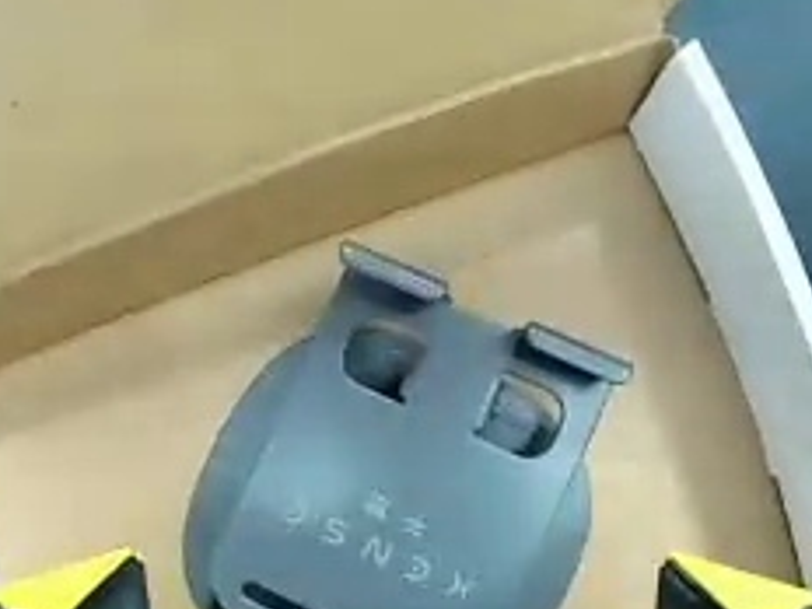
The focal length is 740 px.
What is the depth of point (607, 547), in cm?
14.9
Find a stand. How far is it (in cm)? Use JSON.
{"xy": [379, 491], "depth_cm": 13.3}
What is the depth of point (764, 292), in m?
0.127
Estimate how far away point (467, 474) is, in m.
0.133
